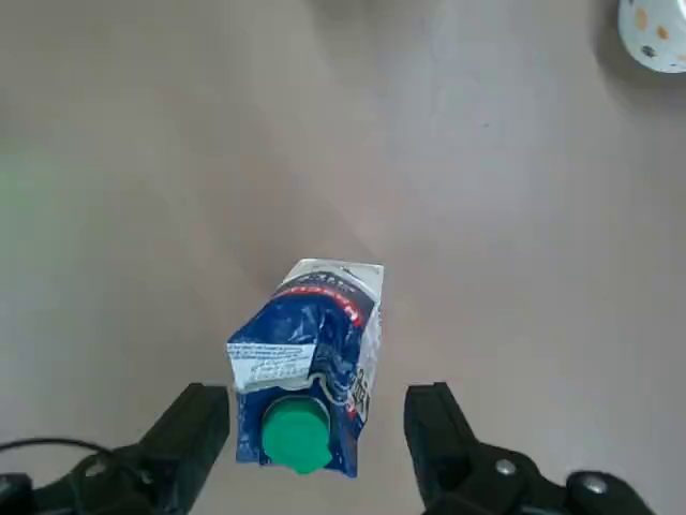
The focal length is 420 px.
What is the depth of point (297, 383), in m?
0.18
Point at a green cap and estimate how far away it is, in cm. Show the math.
Pixel: (296, 421)
Edges: (261, 438), (328, 432)
Size in the image = sqrt((328 - 261)^2 + (438 - 432)^2) = 67 px
Physical size ≈ 2.9 cm
Distance from the camera = focal length * physical size / size in the image = 420 * 2.9 / 67 = 18.2 cm
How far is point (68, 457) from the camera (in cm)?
41.4
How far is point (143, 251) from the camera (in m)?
0.38
